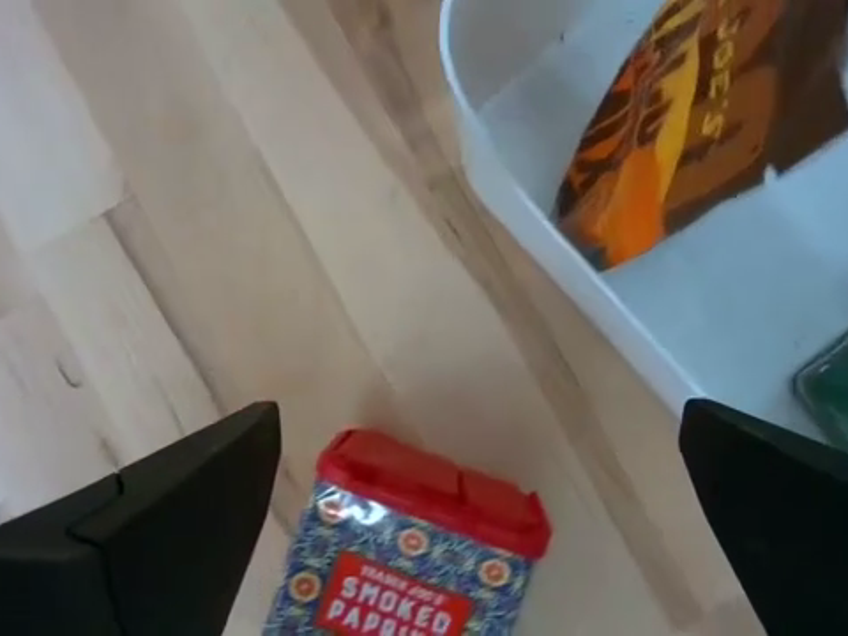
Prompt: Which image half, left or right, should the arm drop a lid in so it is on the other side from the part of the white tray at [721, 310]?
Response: left

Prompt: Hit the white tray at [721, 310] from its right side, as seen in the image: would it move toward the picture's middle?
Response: yes

